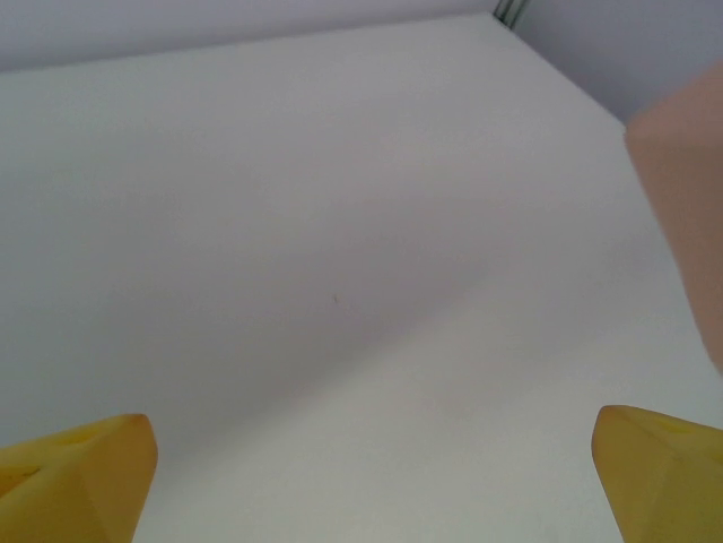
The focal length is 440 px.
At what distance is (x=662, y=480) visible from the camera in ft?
0.24

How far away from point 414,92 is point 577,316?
1.012 feet

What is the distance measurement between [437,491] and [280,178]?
10.50 inches

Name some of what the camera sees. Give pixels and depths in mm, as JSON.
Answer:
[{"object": "box", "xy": [684, 192], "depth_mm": 84}]

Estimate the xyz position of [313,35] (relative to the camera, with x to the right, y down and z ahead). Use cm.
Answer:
(-5.3, -28.1, 52.6)

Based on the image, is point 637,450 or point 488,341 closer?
point 637,450

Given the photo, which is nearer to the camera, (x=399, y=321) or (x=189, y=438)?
(x=189, y=438)

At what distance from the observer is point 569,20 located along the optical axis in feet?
2.24

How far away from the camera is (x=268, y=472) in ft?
0.82

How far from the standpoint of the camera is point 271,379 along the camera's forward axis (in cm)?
28.0

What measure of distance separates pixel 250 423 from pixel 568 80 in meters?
0.67

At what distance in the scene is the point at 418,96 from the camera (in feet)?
1.69

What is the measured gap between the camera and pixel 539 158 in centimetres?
51.4

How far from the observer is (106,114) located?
1.194 ft

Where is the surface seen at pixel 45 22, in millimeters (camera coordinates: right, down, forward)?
(-278, -222, 391)

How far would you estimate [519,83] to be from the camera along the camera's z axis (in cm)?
60.9

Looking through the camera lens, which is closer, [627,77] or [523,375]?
[523,375]

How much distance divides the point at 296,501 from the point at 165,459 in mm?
75
